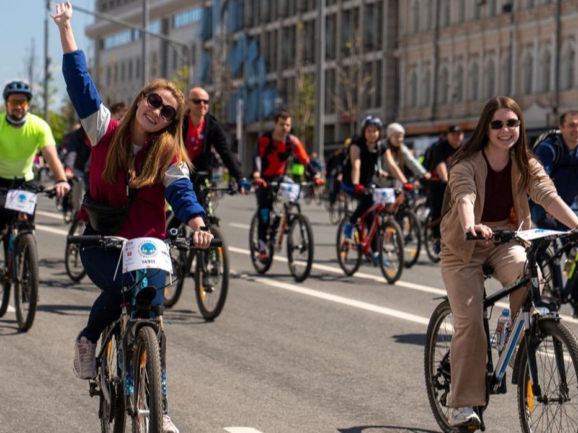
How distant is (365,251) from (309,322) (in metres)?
4.03

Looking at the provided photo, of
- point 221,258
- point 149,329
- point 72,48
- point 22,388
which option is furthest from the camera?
point 221,258

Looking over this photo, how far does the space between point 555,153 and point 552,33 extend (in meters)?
48.2

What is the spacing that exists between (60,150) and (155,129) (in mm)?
19191

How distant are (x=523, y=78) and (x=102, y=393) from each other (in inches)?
2179

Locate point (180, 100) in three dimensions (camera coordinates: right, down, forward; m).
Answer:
(-0.47, -0.50, 6.10)

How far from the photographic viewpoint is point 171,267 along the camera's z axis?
18.4 ft

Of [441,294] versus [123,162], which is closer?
[123,162]

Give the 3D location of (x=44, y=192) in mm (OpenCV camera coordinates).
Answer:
(-1913, -190, 11058)

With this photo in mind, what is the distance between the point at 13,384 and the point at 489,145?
128 inches

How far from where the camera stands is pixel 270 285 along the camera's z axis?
14454 mm

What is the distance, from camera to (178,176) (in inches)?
233

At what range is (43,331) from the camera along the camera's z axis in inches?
410

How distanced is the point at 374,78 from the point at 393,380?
218 ft

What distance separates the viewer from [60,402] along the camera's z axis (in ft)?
25.0

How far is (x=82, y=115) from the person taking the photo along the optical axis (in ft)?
20.4

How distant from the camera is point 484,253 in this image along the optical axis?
6.59 metres

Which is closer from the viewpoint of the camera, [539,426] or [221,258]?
[539,426]

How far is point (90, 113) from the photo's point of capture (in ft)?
20.4

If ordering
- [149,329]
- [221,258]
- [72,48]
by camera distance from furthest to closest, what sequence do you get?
[221,258] → [72,48] → [149,329]

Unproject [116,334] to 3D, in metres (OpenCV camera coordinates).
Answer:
(-0.71, 0.49, 5.86)

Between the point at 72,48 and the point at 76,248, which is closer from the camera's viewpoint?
the point at 72,48

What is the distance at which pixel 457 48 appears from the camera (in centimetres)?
6658
